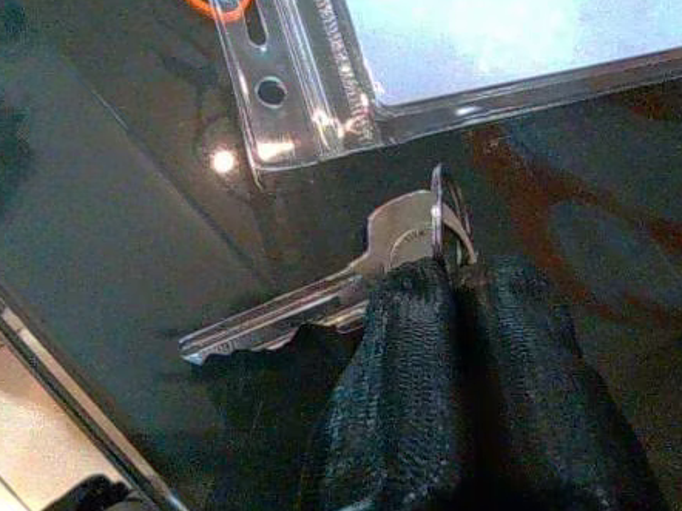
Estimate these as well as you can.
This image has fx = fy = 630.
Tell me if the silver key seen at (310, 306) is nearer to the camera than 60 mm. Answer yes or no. no
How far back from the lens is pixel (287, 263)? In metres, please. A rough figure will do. approx. 0.12 m
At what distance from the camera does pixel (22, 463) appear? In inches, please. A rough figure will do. approx. 30 in
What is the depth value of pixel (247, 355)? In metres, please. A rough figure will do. approx. 0.11 m
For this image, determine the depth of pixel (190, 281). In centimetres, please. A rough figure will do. approx. 11 cm
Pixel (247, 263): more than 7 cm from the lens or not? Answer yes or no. yes
